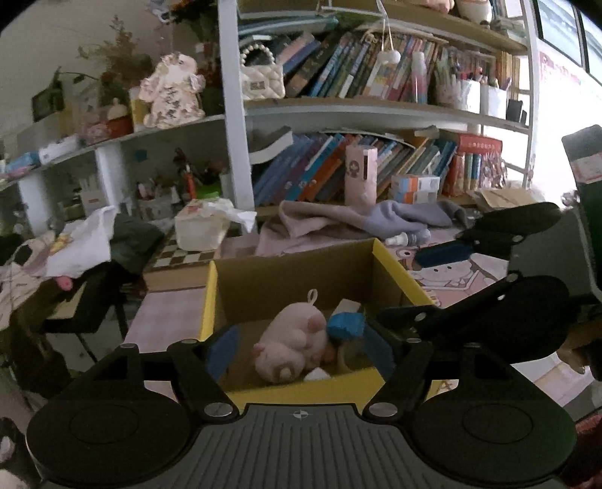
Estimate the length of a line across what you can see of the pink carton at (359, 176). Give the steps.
Physical size ≈ 8.3 cm
Endpoints: (344, 176), (377, 177)
Size in the image = √((377 - 344)² + (177 - 176)²) = 33 px
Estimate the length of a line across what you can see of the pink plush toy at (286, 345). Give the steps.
Physical size ≈ 10.0 cm
Endpoints: (254, 366), (326, 321)
Size in the image = √((326 - 254)² + (366 - 321)²) = 85 px
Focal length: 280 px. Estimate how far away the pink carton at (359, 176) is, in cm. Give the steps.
Depth = focal length · physical size / size in the image = 280 · 8.3 / 33 = 70.4 cm
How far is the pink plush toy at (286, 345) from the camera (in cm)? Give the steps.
Depth = focal length · physical size / size in the image = 280 · 10.0 / 85 = 32.9 cm
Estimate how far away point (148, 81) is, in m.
0.461
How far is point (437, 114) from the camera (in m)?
0.654
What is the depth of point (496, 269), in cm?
51.1
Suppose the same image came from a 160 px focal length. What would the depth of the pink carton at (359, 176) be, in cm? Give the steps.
Depth = focal length · physical size / size in the image = 160 · 8.3 / 33 = 40.2 cm
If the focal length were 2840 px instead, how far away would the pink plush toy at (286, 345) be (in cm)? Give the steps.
Depth = focal length · physical size / size in the image = 2840 · 10.0 / 85 = 334.1 cm
